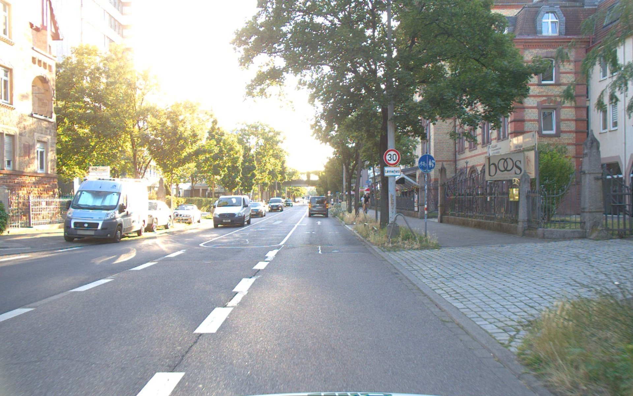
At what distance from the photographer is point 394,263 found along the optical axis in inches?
500

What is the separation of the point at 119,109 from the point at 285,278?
130 feet

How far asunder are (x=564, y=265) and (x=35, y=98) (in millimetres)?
36661

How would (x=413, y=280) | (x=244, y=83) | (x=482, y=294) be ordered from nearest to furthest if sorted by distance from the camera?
(x=482, y=294) → (x=413, y=280) → (x=244, y=83)

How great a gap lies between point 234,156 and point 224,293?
134ft

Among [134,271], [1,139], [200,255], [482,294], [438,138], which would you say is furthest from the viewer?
[438,138]

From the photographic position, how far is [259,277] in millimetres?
10522

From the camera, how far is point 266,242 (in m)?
19.4

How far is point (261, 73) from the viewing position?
903 inches

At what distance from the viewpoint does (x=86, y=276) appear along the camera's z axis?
11.0m

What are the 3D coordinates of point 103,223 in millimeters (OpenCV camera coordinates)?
(-8518, 1065, 20759)

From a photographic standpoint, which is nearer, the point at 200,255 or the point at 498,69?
the point at 200,255

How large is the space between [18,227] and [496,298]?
78.7 ft

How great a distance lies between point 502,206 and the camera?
19865 mm

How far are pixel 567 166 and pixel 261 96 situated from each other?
12.7 metres

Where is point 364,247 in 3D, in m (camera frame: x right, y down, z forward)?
(1.40, 1.60, 17.24)

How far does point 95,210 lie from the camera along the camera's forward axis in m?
21.1

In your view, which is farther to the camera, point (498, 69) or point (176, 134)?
point (176, 134)

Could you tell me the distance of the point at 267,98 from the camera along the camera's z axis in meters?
25.3

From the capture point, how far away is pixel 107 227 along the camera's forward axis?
2077 centimetres

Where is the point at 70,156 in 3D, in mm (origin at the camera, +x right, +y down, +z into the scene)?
(-21117, -3095, 44778)

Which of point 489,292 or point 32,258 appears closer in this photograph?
point 489,292

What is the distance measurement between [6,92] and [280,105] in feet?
54.7
